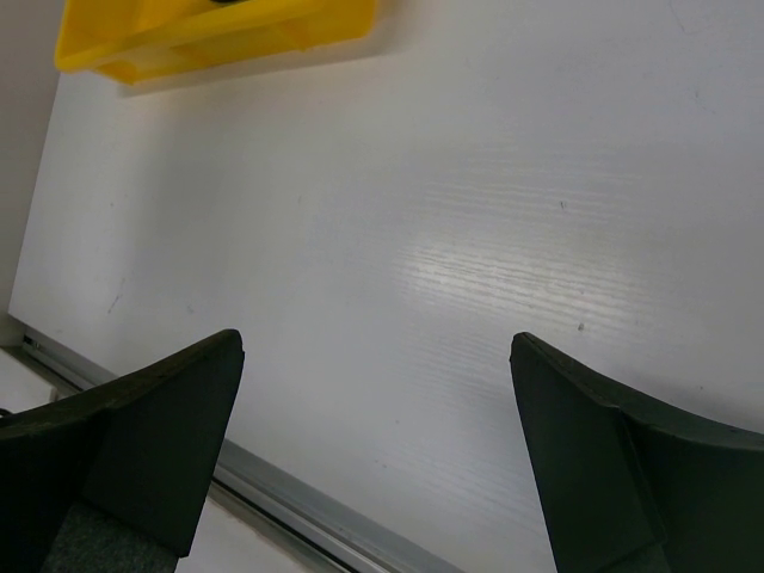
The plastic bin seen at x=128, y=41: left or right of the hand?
left
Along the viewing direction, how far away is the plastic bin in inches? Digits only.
15.2
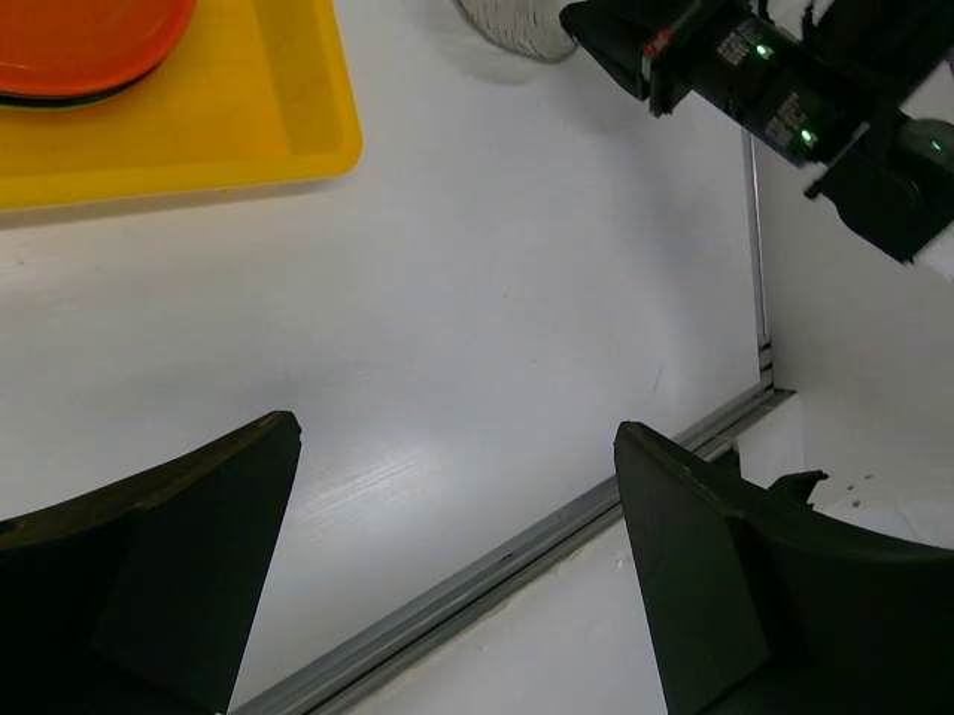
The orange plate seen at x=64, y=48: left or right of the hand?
left
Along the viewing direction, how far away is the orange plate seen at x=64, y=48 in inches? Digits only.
9.2
